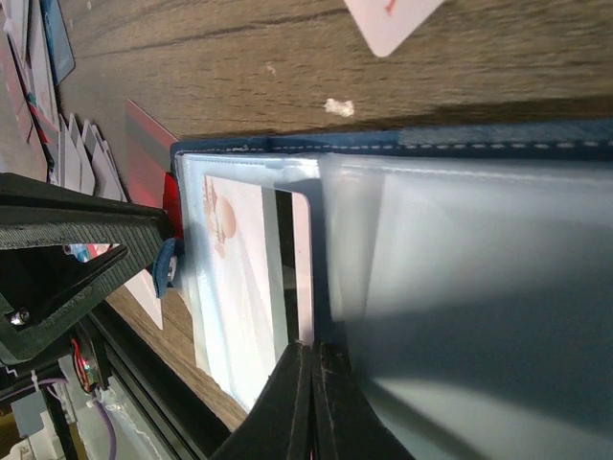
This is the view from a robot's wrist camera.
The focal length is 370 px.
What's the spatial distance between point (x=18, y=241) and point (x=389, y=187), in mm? around 135mm
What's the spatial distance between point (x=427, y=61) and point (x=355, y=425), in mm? around 64mm
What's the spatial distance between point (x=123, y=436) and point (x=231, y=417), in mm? around 292mm
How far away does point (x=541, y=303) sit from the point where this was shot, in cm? around 6.1cm
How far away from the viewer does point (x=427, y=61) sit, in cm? around 6.8cm
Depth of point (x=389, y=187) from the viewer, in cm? around 7.7cm
